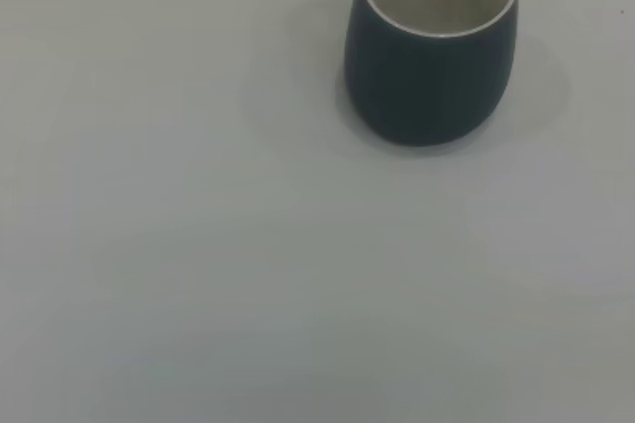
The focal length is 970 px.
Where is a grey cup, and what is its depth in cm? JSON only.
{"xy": [431, 45], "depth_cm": 47.3}
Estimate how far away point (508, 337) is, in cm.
50.4
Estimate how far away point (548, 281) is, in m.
0.52
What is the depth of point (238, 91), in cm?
57.7
